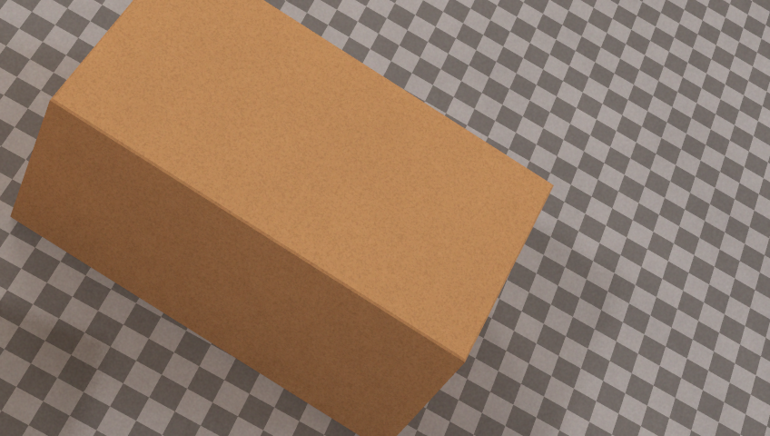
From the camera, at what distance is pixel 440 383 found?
62.9cm

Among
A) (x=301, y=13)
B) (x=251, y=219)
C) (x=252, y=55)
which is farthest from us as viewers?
(x=301, y=13)

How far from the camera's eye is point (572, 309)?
29.91 inches

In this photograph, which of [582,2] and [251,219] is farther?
[582,2]

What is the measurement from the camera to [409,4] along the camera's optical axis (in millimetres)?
822

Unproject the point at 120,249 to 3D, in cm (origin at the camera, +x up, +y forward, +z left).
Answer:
(-1.3, 65.7, 10.9)

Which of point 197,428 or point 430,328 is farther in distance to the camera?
point 197,428

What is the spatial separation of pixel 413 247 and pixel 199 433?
12.0cm

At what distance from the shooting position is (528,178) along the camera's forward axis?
67.1 cm

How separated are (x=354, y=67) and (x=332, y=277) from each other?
0.103 metres

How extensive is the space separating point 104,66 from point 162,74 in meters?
0.023

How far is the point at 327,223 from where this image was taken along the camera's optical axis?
0.621 metres

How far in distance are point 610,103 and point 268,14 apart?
0.798 feet

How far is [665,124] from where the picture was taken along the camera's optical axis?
845 mm

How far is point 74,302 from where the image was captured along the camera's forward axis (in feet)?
2.185

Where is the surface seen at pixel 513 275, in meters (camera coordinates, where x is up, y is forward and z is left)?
(-0.027, 0.757, -0.061)

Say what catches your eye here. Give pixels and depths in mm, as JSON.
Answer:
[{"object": "box", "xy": [281, 203], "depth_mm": 618}]

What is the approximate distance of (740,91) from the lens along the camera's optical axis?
88.0 cm
